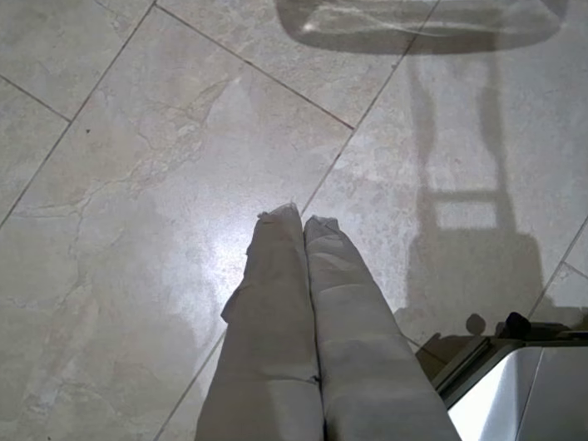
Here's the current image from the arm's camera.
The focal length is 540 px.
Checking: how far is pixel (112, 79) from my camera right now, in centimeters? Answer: 75.7 cm from the camera.
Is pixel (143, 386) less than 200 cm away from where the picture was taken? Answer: yes
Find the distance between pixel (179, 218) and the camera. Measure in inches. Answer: Roughly 29.2 in.
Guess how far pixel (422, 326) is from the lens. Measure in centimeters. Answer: Looks like 74.9 cm.
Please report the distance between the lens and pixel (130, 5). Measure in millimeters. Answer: Depth: 774 mm.
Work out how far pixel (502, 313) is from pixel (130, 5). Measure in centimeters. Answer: Close to 68.1 cm.
